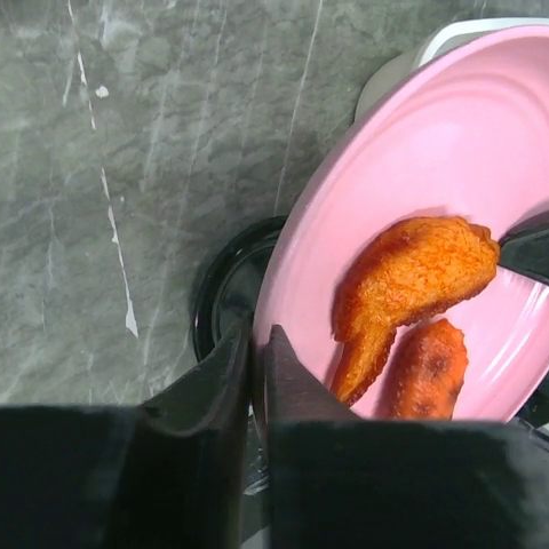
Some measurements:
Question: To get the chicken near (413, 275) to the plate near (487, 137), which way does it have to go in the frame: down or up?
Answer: up

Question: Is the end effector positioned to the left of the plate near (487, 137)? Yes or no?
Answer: yes

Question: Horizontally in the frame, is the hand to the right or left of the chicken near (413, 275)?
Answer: left

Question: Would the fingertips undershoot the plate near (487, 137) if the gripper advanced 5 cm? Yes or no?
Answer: yes

